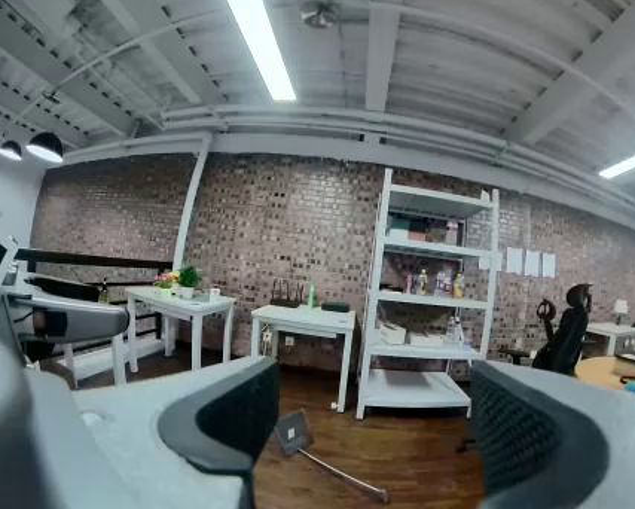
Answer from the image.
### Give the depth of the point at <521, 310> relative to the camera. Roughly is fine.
about 6 feet

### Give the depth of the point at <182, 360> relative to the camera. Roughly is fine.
about 7 feet

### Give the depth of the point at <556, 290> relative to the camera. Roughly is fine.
about 6 feet

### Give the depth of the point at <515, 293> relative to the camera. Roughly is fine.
about 6 feet

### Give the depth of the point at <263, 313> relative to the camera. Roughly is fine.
about 6 feet

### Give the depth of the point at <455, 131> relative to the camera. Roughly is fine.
about 5 feet

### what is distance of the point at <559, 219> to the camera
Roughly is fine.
about 6 feet

